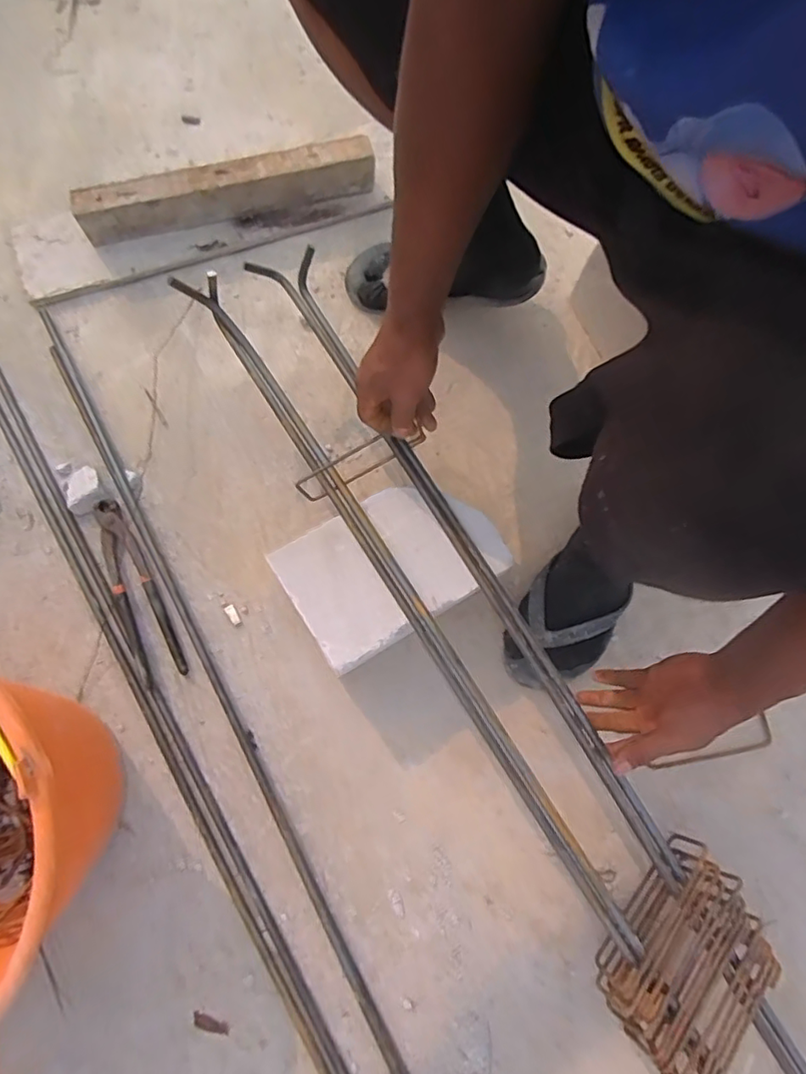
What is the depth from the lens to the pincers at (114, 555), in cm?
65.5
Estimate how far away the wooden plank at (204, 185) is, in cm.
75.1
